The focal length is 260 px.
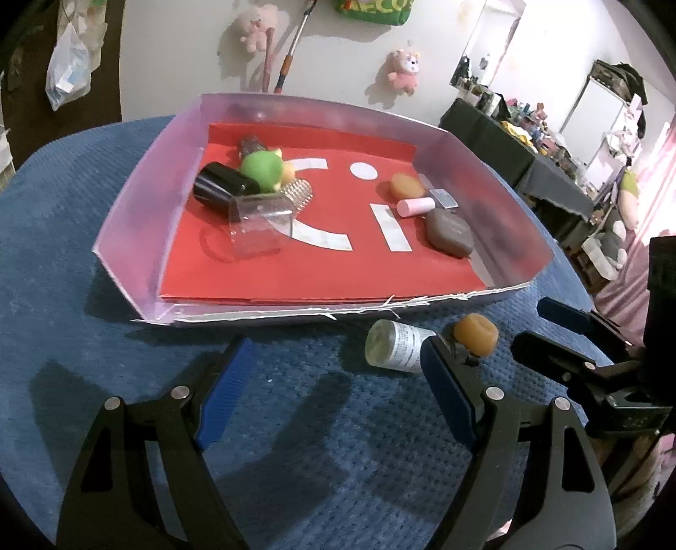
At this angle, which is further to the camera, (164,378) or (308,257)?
(308,257)

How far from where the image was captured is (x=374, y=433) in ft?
0.402

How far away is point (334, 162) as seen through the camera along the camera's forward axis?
10.99 inches

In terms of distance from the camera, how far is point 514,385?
0.159m

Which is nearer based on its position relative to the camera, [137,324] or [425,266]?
[137,324]

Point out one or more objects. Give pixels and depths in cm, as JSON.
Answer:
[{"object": "tray", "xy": [486, 190], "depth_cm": 24.8}]

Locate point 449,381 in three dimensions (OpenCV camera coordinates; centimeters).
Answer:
(4.0, 3.9, 7.9)

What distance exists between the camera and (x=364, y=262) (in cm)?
19.6

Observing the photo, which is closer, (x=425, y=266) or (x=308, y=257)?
(x=308, y=257)

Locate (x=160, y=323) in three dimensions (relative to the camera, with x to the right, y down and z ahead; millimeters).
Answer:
(-85, 26, 104)

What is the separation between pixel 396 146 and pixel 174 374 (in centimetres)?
32.4

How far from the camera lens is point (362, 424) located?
0.409 ft

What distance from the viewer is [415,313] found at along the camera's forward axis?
0.179 metres

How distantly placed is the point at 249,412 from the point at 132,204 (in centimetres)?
12.5

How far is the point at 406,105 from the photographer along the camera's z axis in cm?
121.4

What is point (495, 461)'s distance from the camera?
0.135 feet

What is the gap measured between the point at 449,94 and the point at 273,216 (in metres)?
1.588

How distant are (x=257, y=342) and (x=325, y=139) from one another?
235mm
